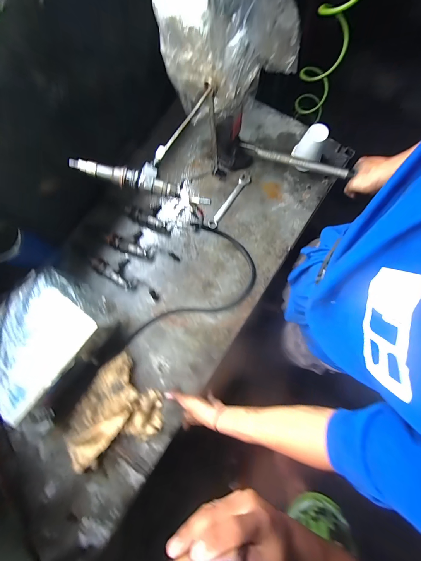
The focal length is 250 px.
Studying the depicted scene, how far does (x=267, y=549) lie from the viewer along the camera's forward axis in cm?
25.3

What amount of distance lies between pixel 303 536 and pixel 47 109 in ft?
2.625

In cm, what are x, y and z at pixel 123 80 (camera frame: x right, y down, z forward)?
(-21.0, -48.4, 59.3)

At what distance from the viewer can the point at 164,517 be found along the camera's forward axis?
1120 millimetres

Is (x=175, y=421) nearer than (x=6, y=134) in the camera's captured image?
No

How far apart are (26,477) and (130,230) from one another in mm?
610

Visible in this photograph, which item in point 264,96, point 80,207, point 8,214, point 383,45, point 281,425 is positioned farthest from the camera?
point 383,45

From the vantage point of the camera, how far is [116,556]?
0.918 m

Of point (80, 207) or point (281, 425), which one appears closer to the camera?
point (281, 425)

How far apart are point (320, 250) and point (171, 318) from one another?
1.239 ft

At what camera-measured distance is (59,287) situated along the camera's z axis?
0.527 meters

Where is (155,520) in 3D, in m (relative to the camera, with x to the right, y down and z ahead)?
(-0.245, 1.064, 1.089)

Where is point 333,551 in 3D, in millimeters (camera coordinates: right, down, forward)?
(164, 363, 327)

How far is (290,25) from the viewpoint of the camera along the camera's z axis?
0.356m

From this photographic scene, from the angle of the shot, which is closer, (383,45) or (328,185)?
(328,185)

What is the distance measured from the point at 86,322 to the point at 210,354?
28.4cm

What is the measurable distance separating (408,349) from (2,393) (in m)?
0.656

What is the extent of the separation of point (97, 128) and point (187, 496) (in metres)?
1.575

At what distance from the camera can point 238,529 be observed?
23.9 cm

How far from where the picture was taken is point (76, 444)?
0.542 metres

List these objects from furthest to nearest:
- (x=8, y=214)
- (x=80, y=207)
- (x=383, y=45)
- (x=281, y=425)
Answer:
(x=383, y=45) > (x=80, y=207) > (x=8, y=214) > (x=281, y=425)

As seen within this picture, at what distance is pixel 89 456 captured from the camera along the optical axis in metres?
0.535

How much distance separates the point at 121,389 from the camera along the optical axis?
1.796ft
